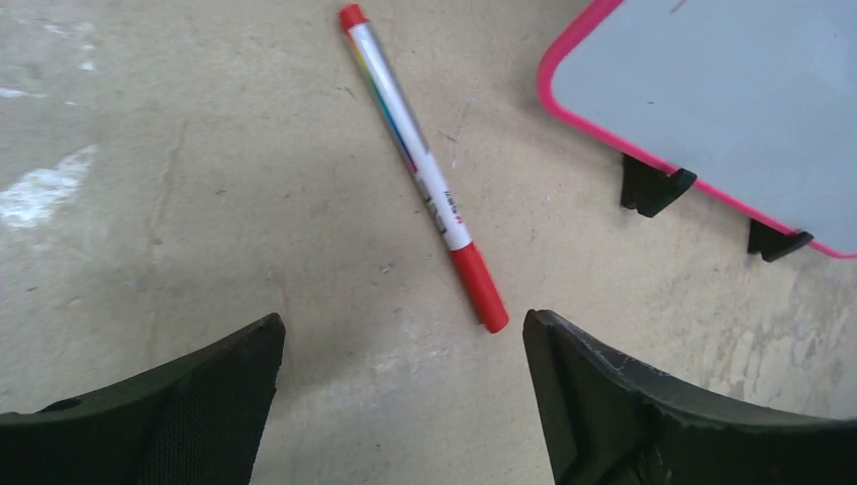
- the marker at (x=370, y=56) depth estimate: 16.2 centimeters
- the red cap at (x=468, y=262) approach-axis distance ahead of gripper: 3.8 centimeters
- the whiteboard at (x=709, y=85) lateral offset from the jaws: 12.3 centimeters to the right
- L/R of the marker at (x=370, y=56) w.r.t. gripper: Left
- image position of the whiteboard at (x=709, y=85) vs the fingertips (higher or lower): Higher
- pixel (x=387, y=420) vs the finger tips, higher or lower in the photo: Lower
